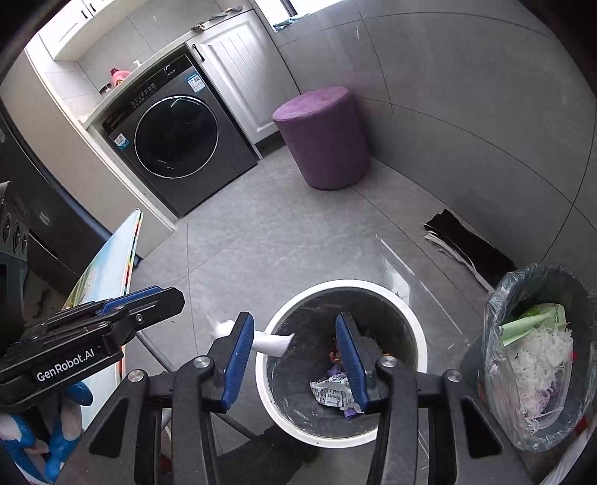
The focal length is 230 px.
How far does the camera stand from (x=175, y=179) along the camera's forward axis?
113.4cm

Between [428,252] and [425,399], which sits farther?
[428,252]

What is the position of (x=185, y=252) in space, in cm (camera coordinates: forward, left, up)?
(109.1, 56.2, 3.8)

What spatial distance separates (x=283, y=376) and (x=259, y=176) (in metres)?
1.09

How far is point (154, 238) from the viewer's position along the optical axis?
4.119 ft

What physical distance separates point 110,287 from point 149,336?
0.77m

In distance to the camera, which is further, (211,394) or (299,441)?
(299,441)

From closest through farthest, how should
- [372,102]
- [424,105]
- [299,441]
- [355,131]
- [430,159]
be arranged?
[299,441] → [424,105] → [430,159] → [372,102] → [355,131]

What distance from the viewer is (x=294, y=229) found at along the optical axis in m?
0.85

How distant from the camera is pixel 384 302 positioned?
31.4 cm

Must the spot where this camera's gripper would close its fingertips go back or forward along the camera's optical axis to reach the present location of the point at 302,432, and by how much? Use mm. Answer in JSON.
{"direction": "forward", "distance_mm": 111}

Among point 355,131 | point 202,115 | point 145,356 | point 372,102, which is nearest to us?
point 372,102

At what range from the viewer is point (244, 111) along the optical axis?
1.07 m

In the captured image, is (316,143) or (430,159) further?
(316,143)

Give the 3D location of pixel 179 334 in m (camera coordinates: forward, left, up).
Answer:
(0.792, 0.454, -0.295)

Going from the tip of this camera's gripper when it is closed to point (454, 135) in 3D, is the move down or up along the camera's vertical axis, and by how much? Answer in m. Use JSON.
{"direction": "up", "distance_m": 0.351}

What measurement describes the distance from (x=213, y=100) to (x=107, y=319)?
4.105ft

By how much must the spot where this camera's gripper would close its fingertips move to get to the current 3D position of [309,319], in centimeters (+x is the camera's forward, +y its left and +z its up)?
(26.0, -2.4, -6.8)

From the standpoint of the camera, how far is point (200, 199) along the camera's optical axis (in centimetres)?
128.4

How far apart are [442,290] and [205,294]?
82.0 centimetres

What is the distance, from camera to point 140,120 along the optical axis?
822 millimetres

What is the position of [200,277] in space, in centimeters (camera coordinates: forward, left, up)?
(92.3, 40.2, -7.5)

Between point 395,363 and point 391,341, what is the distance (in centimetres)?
33.9

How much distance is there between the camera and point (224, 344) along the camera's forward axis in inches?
3.60

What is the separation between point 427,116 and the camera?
46.0 centimetres

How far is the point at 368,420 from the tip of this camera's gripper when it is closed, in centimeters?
26.2

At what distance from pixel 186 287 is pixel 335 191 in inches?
29.51
